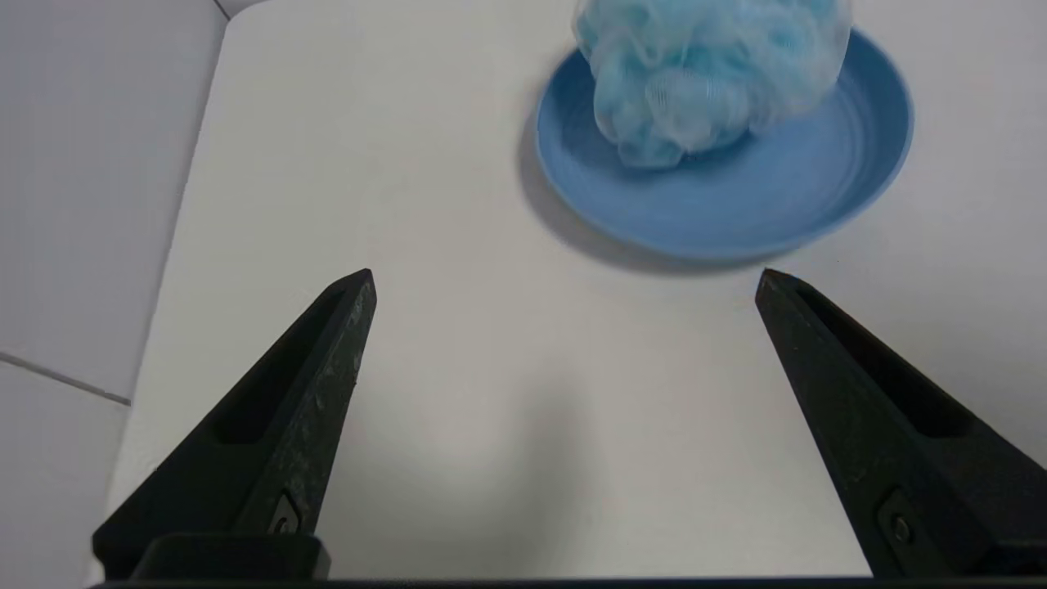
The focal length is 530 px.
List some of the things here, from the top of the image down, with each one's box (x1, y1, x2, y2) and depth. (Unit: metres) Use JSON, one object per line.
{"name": "light blue mesh sponge", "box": [574, 0, 852, 169], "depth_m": 0.254}
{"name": "blue plate", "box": [536, 31, 914, 261], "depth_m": 0.293}

